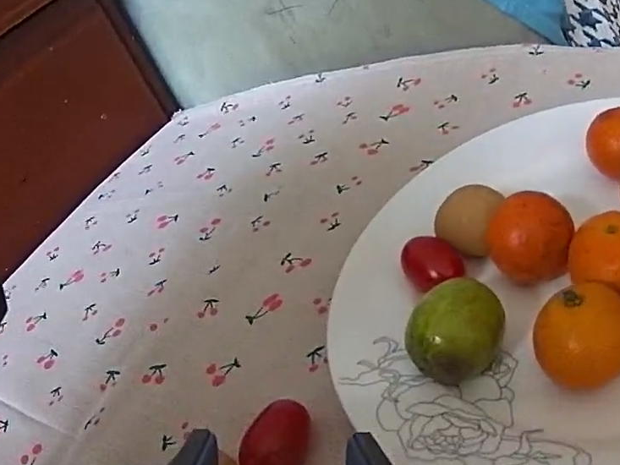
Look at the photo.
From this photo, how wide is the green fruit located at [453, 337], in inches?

1.3

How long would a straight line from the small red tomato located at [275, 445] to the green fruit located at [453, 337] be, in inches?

2.5

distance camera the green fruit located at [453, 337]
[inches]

7.0

